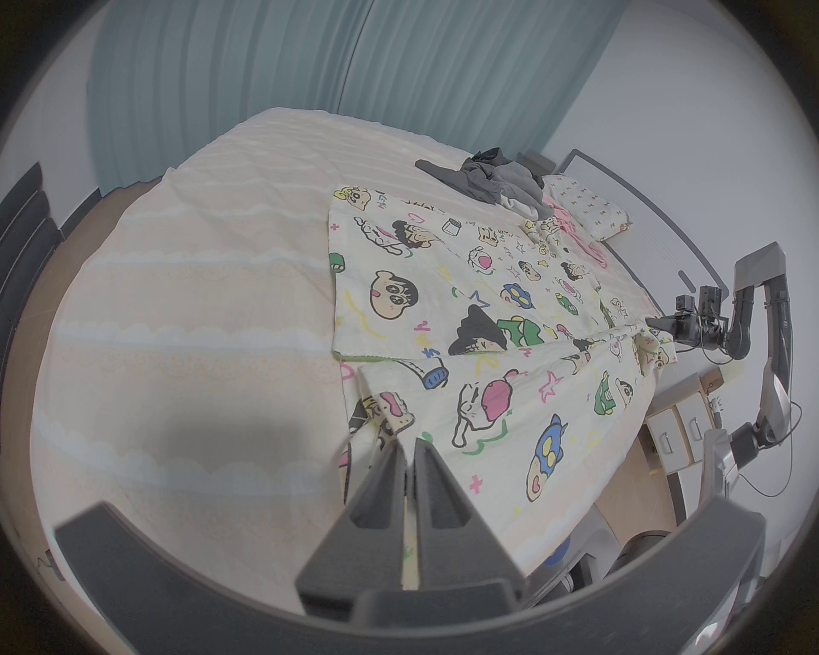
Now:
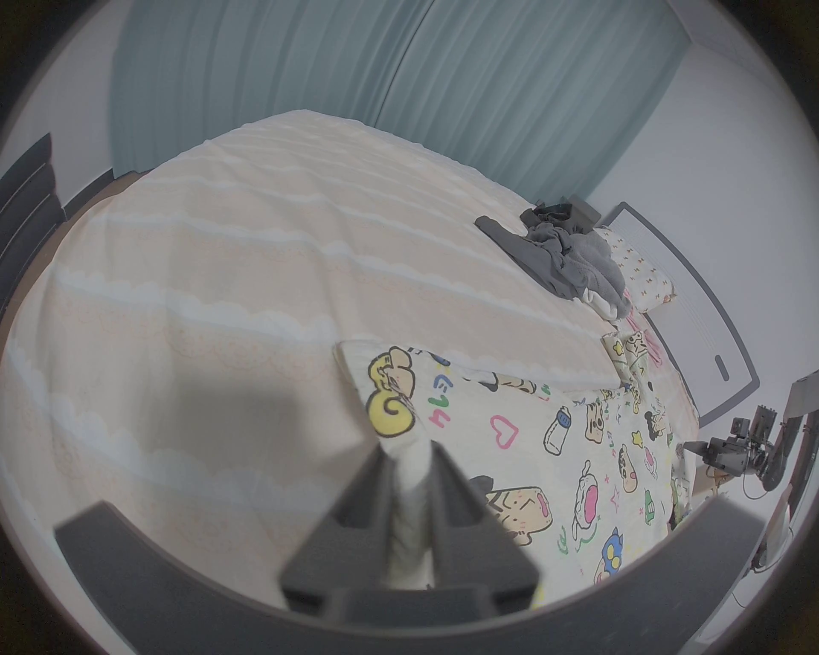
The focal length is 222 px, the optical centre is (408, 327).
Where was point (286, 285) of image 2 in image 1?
[314, 179]
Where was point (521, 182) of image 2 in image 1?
[474, 144]
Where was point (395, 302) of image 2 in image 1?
[361, 185]
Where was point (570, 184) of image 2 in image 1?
[524, 141]
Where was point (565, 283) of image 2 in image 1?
[480, 190]
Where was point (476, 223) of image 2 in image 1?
[415, 164]
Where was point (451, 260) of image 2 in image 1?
[393, 177]
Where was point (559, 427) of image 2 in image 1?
[453, 226]
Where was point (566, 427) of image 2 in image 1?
[458, 228]
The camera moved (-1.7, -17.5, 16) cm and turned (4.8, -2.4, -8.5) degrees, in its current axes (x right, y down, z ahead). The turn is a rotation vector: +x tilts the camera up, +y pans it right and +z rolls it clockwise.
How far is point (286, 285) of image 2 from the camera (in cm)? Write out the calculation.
Match in image 1: (314, 179)
Lens distortion: too large to triangulate
Depth ≈ 12.0 cm
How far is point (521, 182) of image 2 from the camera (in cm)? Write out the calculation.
Match in image 1: (474, 144)
Lens distortion: too large to triangulate
Depth ≈ 122.5 cm
